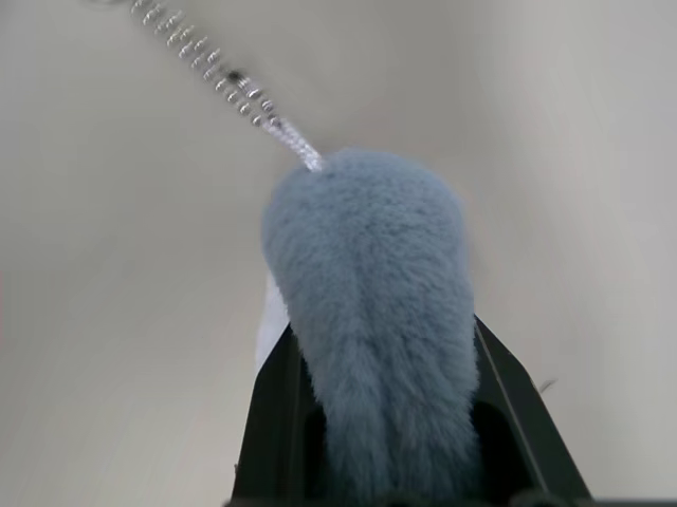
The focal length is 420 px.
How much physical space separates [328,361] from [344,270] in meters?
0.01

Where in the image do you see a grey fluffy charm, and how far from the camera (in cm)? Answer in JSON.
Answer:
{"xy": [370, 318], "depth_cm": 6.4}

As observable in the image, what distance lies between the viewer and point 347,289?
0.216 feet

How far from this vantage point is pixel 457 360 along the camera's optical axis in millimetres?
63

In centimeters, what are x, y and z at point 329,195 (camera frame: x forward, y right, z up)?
(7.2, -0.1, 1.0)

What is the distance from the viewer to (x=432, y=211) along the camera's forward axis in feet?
0.24

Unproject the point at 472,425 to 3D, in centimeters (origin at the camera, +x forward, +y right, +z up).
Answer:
(6.1, 2.1, -2.5)

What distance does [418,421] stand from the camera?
0.06 metres

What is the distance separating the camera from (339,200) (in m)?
0.07

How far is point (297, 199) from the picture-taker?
7.4 centimetres

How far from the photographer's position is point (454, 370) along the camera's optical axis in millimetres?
63

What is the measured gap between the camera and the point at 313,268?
68mm

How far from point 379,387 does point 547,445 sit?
0.079 feet

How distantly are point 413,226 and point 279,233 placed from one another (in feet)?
0.08

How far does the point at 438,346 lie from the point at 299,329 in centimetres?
2.2
